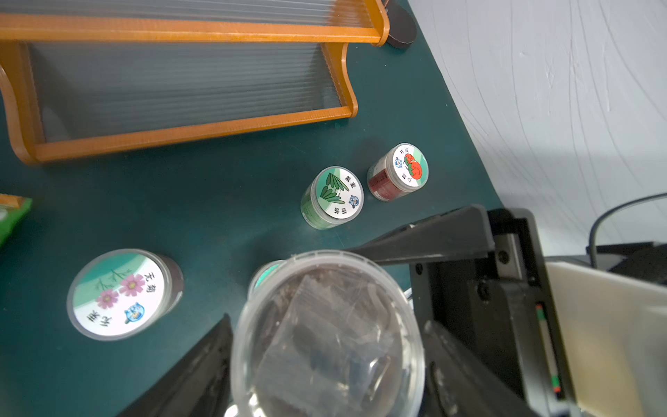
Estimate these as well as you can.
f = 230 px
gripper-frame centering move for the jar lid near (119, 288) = left 215 mm / down 95 mm
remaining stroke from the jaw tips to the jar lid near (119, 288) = 113 mm
